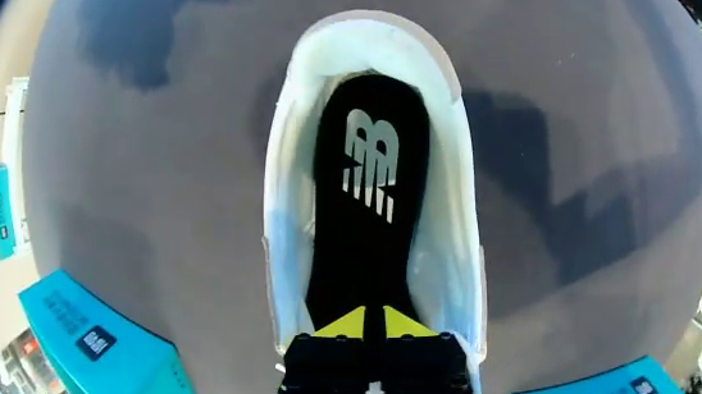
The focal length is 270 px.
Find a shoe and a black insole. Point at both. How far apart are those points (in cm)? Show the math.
Shoe: pixel (370, 218), depth ≈ 14.6 cm
Black insole: pixel (373, 128), depth ≈ 13.4 cm
Difference in the image plane ≈ 4.6 cm
Depth difference = 14.6 - 13.4 = 1.2 cm
Straight-line distance = √(difference in the image plane² + depth difference²) = √(4.6² + 1.2²) = 4.8 cm
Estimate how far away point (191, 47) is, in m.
0.163
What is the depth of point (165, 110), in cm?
17.4
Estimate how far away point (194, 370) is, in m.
0.239
